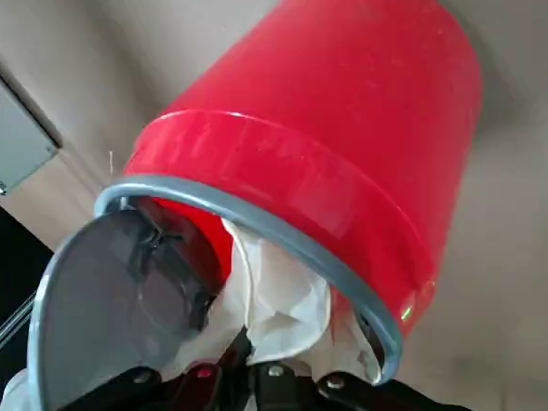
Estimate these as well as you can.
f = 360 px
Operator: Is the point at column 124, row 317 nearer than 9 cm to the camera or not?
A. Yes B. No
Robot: B
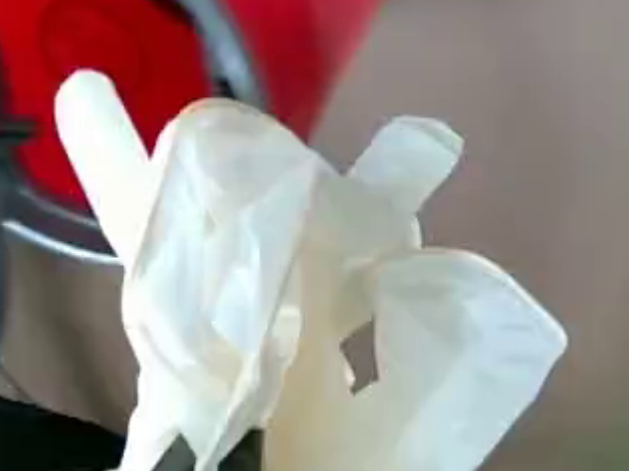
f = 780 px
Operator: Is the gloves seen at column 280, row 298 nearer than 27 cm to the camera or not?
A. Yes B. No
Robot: A
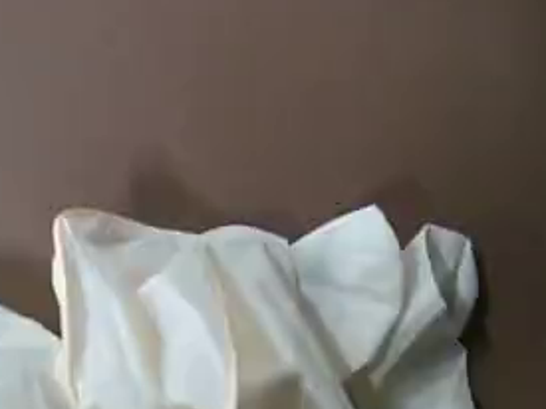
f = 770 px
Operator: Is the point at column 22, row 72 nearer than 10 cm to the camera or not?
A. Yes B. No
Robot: B
